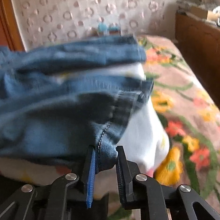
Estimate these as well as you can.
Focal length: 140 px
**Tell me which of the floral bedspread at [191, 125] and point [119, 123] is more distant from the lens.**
the floral bedspread at [191, 125]

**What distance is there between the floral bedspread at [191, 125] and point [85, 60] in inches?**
approx. 17.4 in

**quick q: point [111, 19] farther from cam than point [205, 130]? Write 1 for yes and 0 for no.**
1

